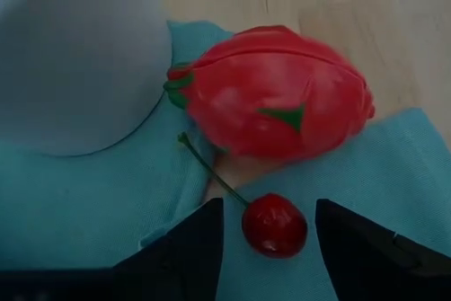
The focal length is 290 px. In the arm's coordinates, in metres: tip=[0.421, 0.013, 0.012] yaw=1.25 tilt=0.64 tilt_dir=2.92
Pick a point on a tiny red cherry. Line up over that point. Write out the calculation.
Tiny red cherry: pixel (275, 224)
Where the gripper would land: (271, 215)
Error right in the image ≈ 0.000 m
Error up in the image ≈ -0.004 m
Image right, in the arm's axes = (cos(yaw), sin(yaw)) = (cos(1.25), sin(1.25)) = (0.315, 0.949)
Image up, in the arm's axes = (-sin(yaw), cos(yaw)) = (-0.949, 0.315)
Move = error right × image right + error up × image up = 0.000 × (0.315, 0.949) + (-0.004) × (-0.949, 0.315) = (0.004, -0.001) m
Goal = tip + move = (0.421, 0.013) + (0.004, -0.001) = (0.425, 0.012) m
Distance to move = √(0.004² + (-0.001)²) = 0.004 m
Lined up to begin with (within 0.02 m)? 0.004 < 0.02, so yes
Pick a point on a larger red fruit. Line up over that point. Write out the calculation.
Larger red fruit: pixel (269, 94)
Where the gripper would land: (271, 215)
Error right in the image ≈ 0.000 m
Error up in the image ≈ 0.032 m
Image right, in the arm's axes = (cos(yaw), sin(yaw)) = (cos(1.25), sin(1.25)) = (0.315, 0.949)
Image up, in the arm's axes = (-sin(yaw), cos(yaw)) = (-0.949, 0.315)
Move = error right × image right + error up × image up = 0.000 × (0.315, 0.949) + 0.032 × (-0.949, 0.315) = (-0.030, 0.010) m
Goal = tip + move = (0.421, 0.013) + (-0.030, 0.010) = (0.391, 0.023) m
Distance to move = √((-0.030)² + 0.010²) = 0.032 m
Lined up to begin with (within 0.02 m)? 0.032 ≥ 0.02, so no
